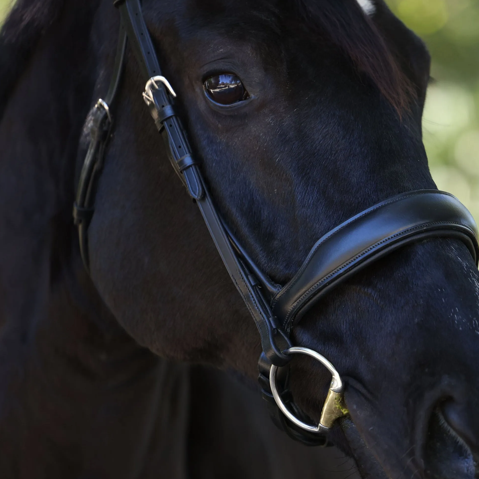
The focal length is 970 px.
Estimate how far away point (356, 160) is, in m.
0.75
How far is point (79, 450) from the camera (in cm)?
94.8
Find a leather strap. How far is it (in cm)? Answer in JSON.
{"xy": [197, 183], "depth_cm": 81.0}
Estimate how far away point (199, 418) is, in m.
1.05
